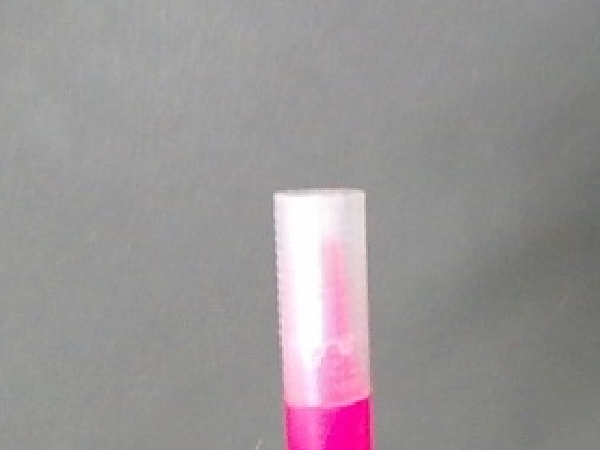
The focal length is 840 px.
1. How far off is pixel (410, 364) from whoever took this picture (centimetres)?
38.2 cm
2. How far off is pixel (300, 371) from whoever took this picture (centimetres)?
14.1 cm
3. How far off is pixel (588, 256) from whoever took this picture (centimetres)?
35.7 cm
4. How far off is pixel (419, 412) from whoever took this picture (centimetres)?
38.7 cm
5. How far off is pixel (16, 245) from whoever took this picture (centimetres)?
39.5 cm
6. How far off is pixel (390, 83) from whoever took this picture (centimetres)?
35.2 cm
